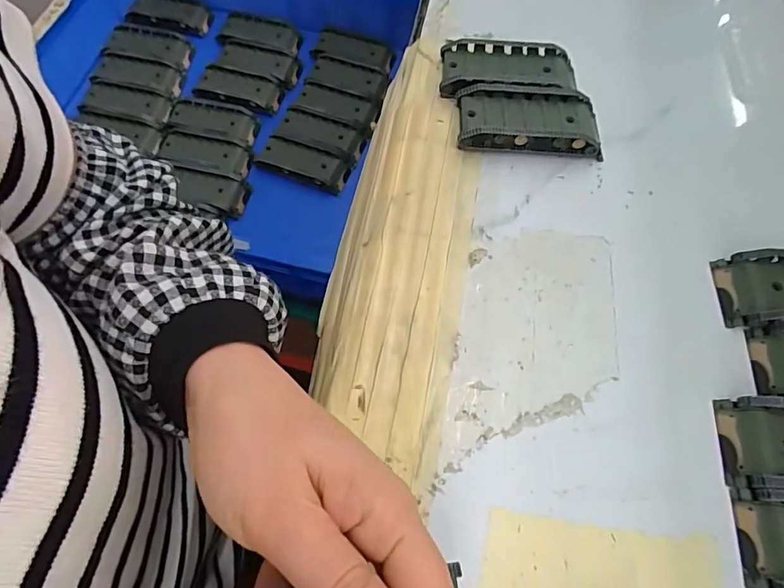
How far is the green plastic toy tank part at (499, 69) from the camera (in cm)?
34.0
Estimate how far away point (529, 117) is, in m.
0.31
